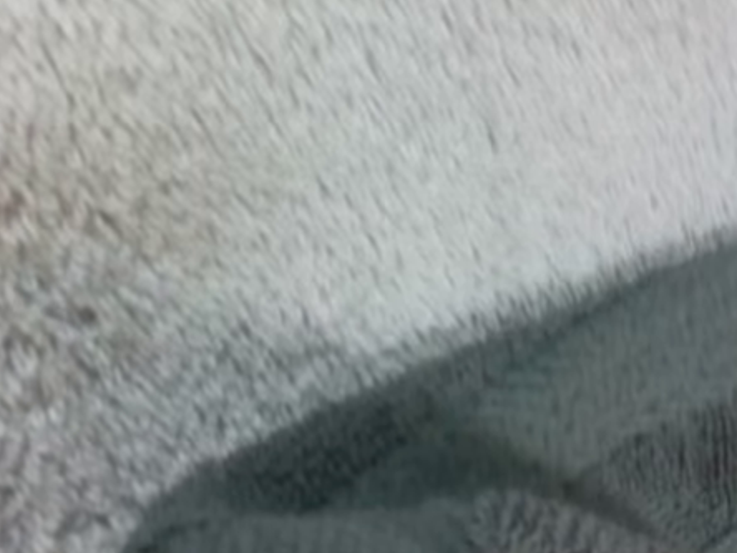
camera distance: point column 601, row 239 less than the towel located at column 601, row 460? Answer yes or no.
No
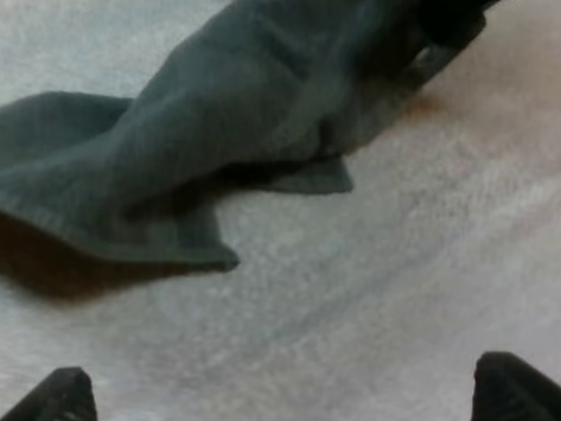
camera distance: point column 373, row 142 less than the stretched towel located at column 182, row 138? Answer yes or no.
No
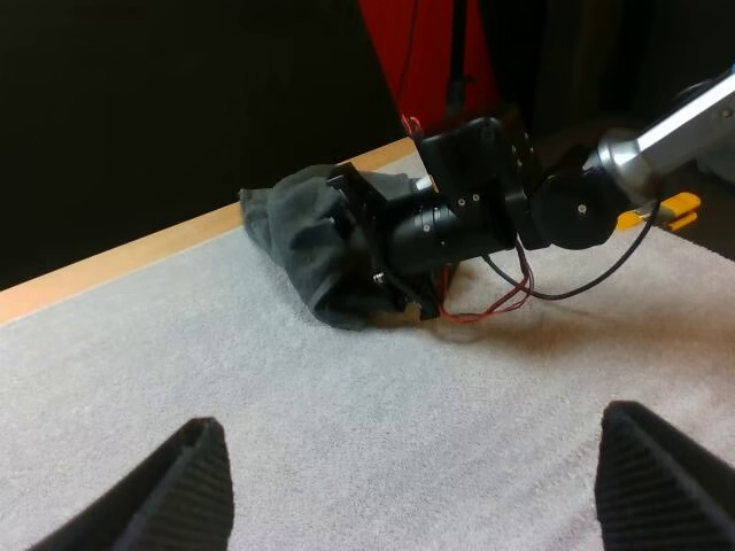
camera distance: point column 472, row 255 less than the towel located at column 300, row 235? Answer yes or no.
Yes
